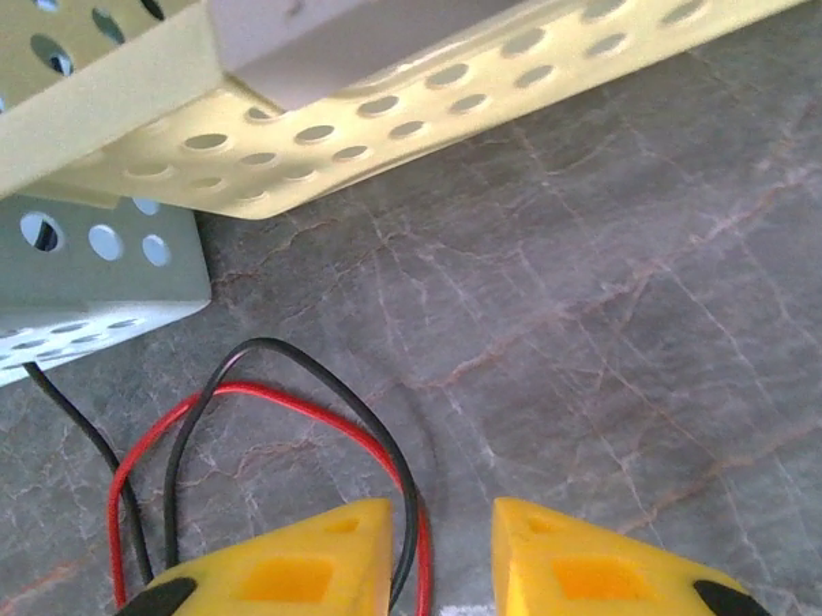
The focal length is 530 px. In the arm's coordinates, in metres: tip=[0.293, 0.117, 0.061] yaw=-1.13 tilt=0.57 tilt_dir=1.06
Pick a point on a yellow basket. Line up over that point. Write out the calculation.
Yellow basket: pixel (146, 121)
Going straight down, the gripper lands at: (506, 459)
Offset right in the image: about -0.026 m
Offset up in the image: about 0.061 m
Image right, in the arm's axes = (cos(yaw), sin(yaw)) = (cos(-1.13), sin(-1.13)) = (0.427, -0.904)
Image up, in the arm's axes = (-sin(yaw), cos(yaw)) = (0.904, 0.427)
Move = offset right * image right + offset up * image up = -0.026 * (0.427, -0.904) + 0.061 * (0.904, 0.427) = (0.044, 0.050) m
New position = tip + move = (0.293, 0.117) + (0.044, 0.050) = (0.337, 0.167) m
Length of the move = sqrt(0.044^2 + 0.050^2) = 0.067 m
Lined up already (within 0.02 m)? 0.067 >= 0.02, so no
